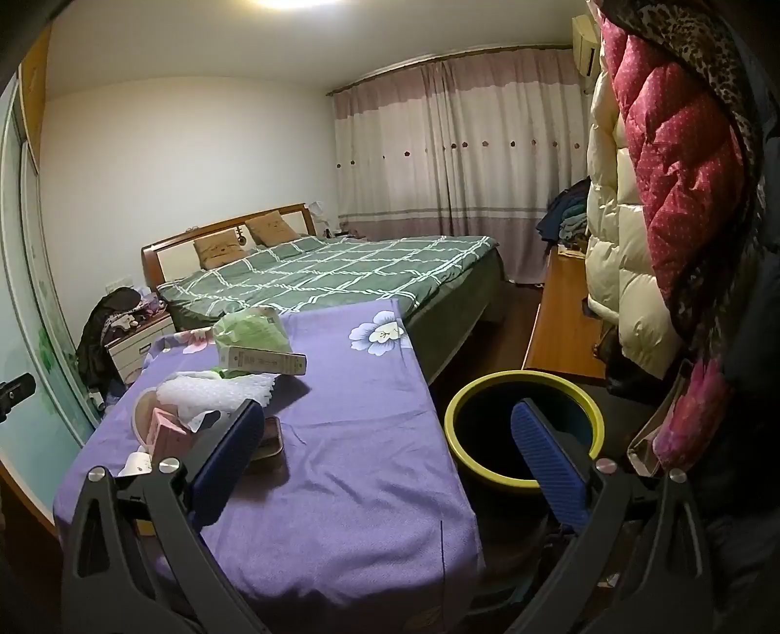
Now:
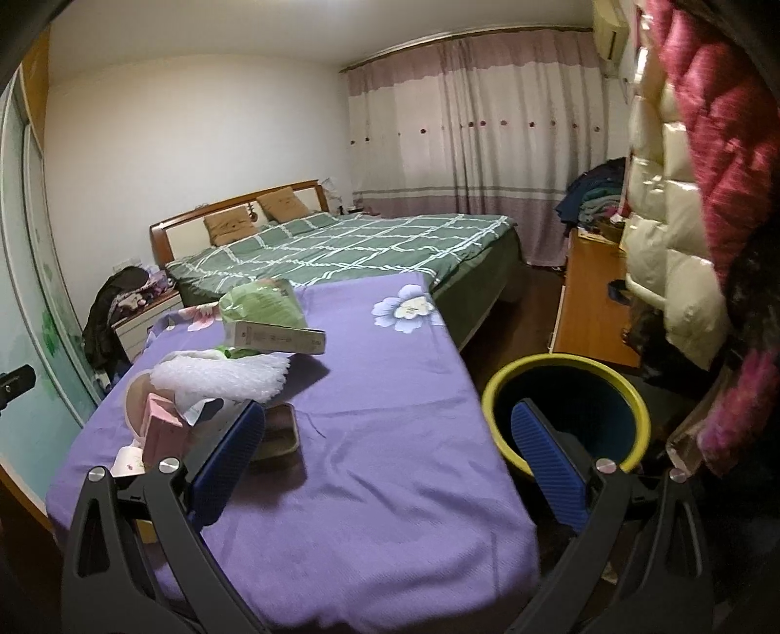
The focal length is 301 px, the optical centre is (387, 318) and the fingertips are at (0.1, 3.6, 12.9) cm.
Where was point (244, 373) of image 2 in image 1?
[238, 390]
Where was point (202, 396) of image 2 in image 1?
[203, 409]
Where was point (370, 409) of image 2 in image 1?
[344, 421]
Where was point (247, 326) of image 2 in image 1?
[239, 351]
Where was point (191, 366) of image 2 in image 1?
[193, 384]
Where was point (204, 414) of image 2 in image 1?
[204, 424]
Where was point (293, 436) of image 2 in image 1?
[278, 443]
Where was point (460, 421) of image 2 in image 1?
[419, 430]
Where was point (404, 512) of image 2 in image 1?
[368, 504]
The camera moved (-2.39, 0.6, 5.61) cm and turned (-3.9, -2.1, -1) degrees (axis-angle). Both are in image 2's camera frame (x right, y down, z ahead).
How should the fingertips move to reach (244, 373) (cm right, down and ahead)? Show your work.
In image 1: (238, 390)
Lens distortion: too large to triangulate
Depth by eye ≈ 25.9 cm
Right of the camera ≈ -13.5 cm
Down from the camera ≈ 5.2 cm
From the fingertips = (right, down, depth) - fingertips = (-13.5, 5.2, 25.9) - (0.1, 3.6, 12.9) = (-13.6, 1.6, 13.0) cm
Between the fingers? no
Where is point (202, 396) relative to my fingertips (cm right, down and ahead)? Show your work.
In image 1: (203, 409)
Lens distortion: too large to triangulate
Depth by eye ≈ 22.9 cm
Right of the camera ≈ -16.8 cm
Down from the camera ≈ 7.1 cm
From the fingertips = (right, down, depth) - fingertips = (-16.8, 7.1, 22.9) - (0.1, 3.6, 12.9) = (-16.9, 3.5, 10.0) cm
Between the fingers? no
